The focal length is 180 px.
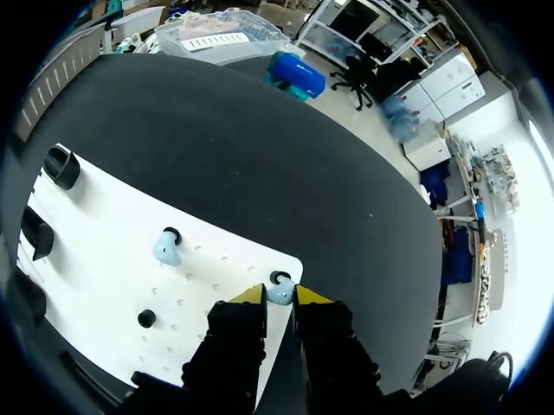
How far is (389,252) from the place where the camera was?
8.02 inches

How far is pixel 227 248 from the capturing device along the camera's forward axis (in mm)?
122

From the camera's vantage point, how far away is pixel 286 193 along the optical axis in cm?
16.2

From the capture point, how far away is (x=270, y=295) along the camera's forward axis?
90 mm

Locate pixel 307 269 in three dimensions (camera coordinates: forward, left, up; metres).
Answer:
(0.152, -0.023, -0.045)

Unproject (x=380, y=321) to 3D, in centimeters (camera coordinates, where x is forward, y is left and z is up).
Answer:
(17.3, -12.2, -12.8)

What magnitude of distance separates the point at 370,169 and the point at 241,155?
0.582 ft

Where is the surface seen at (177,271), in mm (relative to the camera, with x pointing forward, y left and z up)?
(104, 69, -37)

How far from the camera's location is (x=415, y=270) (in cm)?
22.7

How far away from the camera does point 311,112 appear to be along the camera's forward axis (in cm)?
21.0

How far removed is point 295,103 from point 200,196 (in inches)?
6.75

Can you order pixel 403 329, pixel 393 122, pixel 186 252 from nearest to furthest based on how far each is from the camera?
pixel 186 252 < pixel 403 329 < pixel 393 122

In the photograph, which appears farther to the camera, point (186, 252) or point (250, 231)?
point (250, 231)

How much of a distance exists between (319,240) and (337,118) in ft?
5.682

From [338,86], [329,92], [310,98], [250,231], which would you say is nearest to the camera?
[250,231]

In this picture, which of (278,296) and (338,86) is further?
(338,86)

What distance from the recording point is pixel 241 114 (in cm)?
16.5

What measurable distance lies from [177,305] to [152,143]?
0.134 metres

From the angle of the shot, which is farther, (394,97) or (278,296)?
(394,97)

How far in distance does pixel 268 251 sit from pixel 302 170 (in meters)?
0.088

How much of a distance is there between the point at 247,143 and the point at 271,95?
91 mm

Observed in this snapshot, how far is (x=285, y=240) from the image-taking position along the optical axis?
0.150m

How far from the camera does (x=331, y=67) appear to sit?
6.194 feet
